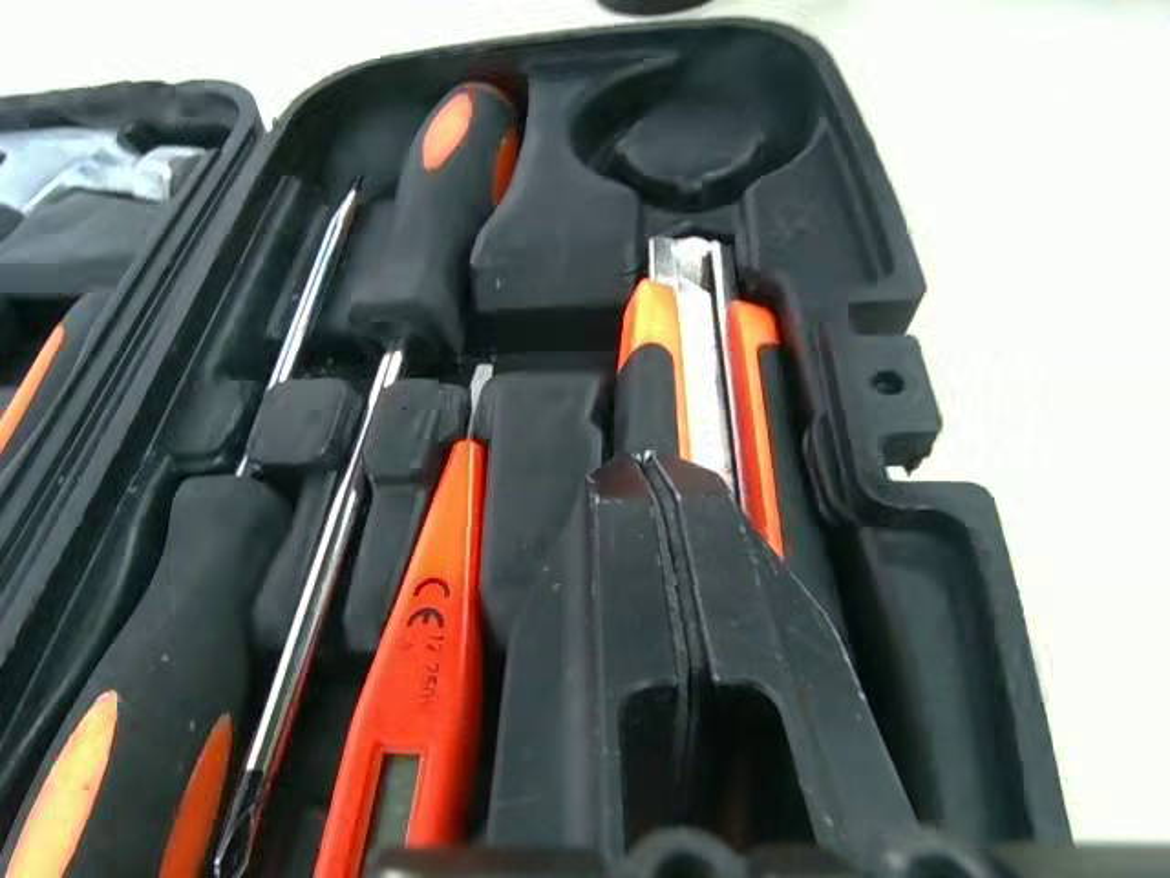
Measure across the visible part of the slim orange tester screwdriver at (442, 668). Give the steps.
Actual span ≈ 1.6 cm
Endpoints: (377, 653), (484, 678)
Apparent span = √((484 − 377)² + (678 − 653)²) = 110 px
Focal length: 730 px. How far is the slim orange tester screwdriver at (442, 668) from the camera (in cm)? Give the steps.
Depth = focal length × actual span / apparent span = 730 × 1.6 / 110 = 10.6 cm
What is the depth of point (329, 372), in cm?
15.3
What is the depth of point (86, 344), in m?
0.144
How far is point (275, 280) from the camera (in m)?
0.163
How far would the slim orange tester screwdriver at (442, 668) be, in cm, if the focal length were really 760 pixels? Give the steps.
Depth = focal length × actual span / apparent span = 760 × 1.6 / 110 = 11.1 cm
